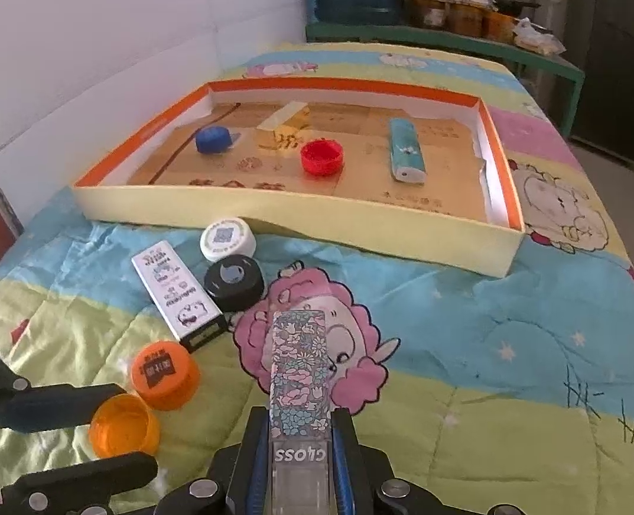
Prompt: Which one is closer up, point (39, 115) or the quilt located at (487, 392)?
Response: The quilt located at (487, 392)

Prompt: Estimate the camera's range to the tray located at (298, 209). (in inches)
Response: 7.7 inches

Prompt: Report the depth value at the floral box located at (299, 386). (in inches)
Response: 4.5 inches

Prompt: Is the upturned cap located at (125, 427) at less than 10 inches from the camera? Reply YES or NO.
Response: YES

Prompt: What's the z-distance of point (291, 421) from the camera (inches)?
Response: 4.1 inches

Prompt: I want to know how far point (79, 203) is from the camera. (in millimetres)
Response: 237 millimetres

